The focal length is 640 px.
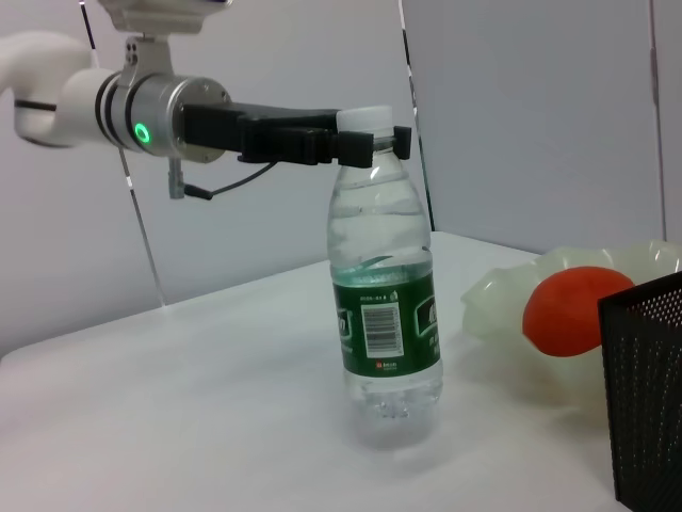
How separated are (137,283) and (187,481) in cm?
46.9

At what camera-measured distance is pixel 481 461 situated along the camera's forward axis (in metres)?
0.384

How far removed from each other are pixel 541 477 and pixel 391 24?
27.42 inches

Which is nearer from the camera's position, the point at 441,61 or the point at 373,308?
the point at 373,308

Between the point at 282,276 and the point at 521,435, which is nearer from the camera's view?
the point at 521,435

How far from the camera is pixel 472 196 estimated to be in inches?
33.88

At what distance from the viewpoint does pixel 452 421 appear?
1.416ft

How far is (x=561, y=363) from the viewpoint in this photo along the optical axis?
382 mm

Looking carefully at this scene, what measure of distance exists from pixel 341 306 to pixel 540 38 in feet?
1.418

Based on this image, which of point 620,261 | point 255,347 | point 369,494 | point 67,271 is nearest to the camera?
point 369,494

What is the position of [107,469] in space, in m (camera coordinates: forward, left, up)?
(0.457, 0.169, -0.149)

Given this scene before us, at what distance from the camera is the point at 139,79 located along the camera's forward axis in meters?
0.434

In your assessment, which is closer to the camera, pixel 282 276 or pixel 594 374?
pixel 594 374

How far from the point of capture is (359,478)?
39.0 cm

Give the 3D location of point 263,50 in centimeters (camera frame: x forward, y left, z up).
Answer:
(84.2, 11.0, 26.8)

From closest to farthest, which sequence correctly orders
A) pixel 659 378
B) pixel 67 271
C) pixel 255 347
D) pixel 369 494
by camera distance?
pixel 659 378 < pixel 369 494 < pixel 255 347 < pixel 67 271

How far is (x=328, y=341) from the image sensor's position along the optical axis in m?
0.616

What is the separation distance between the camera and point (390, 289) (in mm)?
371

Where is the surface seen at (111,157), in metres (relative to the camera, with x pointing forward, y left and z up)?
(0.806, 0.294, 0.124)

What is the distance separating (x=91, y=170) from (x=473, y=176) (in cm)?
48.2

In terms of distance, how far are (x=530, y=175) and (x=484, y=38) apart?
0.167m

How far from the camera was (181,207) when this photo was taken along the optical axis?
2.775 feet

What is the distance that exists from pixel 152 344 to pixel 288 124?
415mm
